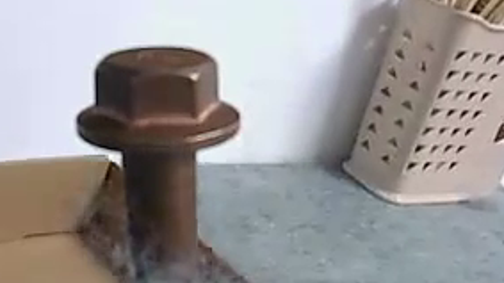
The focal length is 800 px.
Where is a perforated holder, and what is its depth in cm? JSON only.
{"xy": [458, 86], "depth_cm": 65.8}
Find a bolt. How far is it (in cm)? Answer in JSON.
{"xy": [155, 111], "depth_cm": 11.1}
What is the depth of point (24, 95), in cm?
53.6
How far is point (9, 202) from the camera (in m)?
0.45
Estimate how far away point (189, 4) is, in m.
0.57
